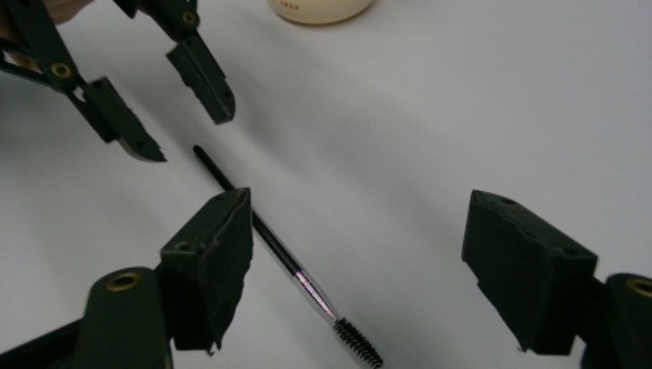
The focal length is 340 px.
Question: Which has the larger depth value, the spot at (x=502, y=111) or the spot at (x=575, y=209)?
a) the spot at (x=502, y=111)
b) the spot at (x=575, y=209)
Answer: a

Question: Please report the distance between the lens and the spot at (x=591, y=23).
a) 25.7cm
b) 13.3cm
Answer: a

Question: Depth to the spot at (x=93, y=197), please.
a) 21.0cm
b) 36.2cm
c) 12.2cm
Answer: a

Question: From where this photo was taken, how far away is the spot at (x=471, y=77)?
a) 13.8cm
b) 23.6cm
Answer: b

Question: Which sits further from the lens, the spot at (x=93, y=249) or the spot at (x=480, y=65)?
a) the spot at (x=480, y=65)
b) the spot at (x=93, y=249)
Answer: a

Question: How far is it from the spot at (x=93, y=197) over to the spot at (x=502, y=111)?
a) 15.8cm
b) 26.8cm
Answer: b

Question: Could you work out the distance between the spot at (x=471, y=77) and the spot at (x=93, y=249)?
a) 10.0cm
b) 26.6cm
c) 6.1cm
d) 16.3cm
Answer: b

